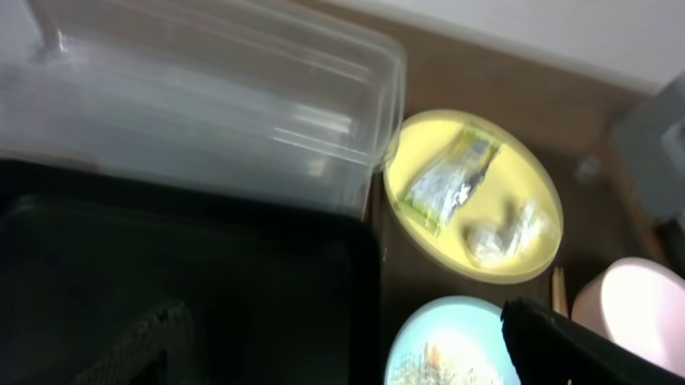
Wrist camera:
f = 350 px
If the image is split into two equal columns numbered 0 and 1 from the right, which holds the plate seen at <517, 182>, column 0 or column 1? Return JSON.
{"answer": "column 0"}

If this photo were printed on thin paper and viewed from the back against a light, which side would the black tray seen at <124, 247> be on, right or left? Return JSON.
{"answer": "right"}

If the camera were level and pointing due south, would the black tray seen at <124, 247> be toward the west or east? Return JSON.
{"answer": "east"}

